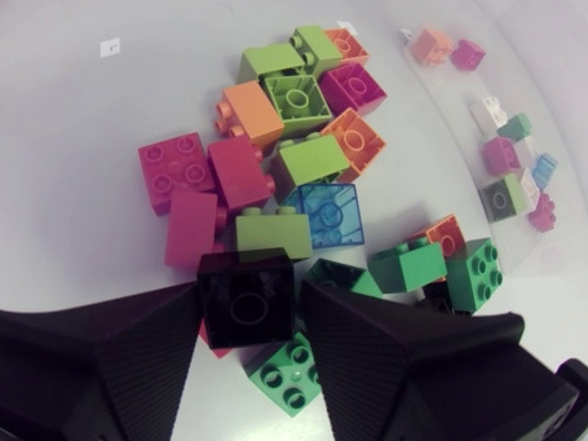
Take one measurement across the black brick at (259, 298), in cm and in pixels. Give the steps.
Physical size ~ 3.3 cm
Endpoints: (199, 304), (294, 295)
Size in pixels = sqrt((294 - 199)**2 + (304 - 295)**2) = 95 px
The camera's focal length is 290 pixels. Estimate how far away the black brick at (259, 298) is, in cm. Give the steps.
Distance from the camera = focal length * physical size / size in pixels = 290 * 3.3 / 95 = 10.1 cm
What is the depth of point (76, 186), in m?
0.141
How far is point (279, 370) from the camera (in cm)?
11.6
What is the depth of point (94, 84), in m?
0.160
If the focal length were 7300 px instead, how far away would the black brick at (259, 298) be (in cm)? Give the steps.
Distance from the camera = focal length * physical size / size in pixels = 7300 * 3.3 / 95 = 253.6 cm
